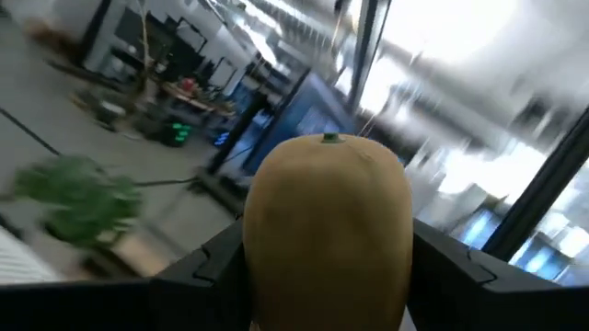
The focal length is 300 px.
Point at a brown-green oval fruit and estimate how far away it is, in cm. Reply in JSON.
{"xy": [328, 223], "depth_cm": 7.2}
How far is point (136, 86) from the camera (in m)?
4.61
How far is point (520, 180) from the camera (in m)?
3.66
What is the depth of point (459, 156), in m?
3.90
